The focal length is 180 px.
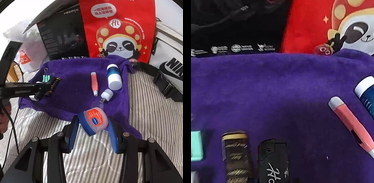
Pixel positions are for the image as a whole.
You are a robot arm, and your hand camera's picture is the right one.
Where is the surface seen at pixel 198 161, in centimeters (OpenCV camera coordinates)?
(-7.5, 5.8, 14.0)

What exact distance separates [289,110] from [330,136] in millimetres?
53

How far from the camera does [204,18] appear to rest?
0.189m

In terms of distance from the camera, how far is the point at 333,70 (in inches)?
9.30

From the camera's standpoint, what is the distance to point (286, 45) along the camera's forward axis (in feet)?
0.828

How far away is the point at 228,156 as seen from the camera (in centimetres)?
14.1

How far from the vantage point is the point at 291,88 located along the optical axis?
22.0 cm

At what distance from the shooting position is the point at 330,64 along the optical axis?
233mm

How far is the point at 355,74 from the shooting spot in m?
0.243

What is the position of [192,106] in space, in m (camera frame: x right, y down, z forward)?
(-0.094, 0.012, 0.177)

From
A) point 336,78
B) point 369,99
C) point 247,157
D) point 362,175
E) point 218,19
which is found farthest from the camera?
point 336,78

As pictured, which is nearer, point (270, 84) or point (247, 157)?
point (247, 157)

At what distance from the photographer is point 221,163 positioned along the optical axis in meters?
0.145

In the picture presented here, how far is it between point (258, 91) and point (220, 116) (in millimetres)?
53

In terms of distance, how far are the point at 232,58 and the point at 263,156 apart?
11.9 centimetres

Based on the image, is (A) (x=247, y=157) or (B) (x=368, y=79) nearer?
(A) (x=247, y=157)

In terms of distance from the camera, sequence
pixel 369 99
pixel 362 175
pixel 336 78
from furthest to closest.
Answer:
pixel 336 78 > pixel 369 99 > pixel 362 175

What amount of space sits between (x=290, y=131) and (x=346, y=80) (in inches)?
4.60

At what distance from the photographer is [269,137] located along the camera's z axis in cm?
17.3

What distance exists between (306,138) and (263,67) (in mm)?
92

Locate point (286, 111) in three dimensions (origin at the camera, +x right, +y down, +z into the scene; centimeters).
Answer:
(0.5, 2.2, 19.8)

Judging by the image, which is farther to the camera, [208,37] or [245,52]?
[245,52]

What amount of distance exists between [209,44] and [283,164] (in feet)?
0.586
